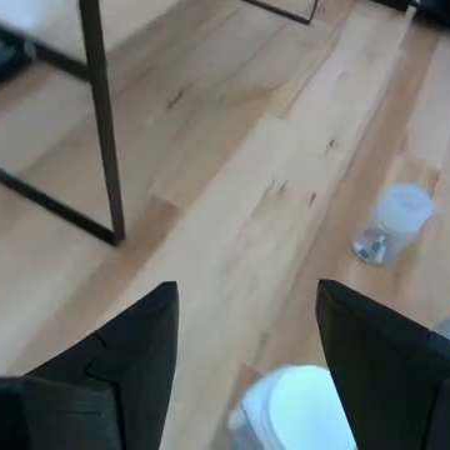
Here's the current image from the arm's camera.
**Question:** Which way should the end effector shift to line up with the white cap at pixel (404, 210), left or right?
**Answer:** right

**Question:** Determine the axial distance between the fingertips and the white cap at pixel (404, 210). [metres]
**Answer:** 0.164

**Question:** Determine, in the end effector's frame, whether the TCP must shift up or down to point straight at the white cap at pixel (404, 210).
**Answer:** down

